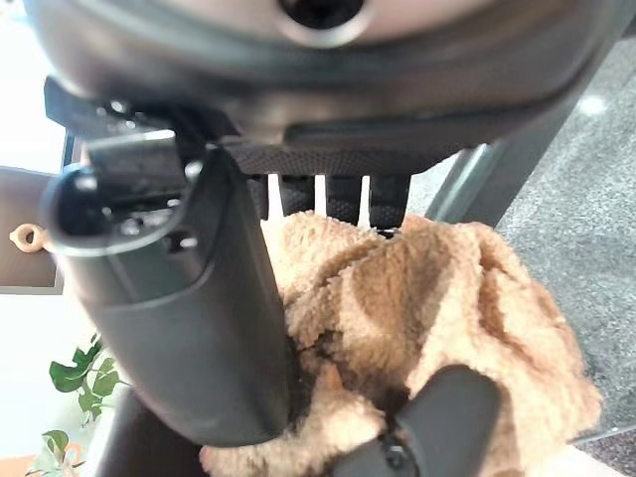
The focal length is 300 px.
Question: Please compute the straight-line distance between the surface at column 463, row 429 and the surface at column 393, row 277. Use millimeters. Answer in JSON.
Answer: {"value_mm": 50}

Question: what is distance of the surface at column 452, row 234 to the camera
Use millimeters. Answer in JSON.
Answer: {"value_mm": 105}

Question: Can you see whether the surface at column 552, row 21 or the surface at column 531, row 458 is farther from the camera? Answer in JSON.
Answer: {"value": "surface at column 531, row 458"}

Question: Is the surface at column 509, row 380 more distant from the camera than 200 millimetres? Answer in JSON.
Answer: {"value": false}

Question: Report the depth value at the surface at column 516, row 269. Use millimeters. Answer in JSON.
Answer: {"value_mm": 102}

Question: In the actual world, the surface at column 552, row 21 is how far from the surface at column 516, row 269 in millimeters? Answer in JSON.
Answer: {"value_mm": 81}

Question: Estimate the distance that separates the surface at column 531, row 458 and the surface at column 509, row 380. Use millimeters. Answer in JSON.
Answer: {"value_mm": 26}

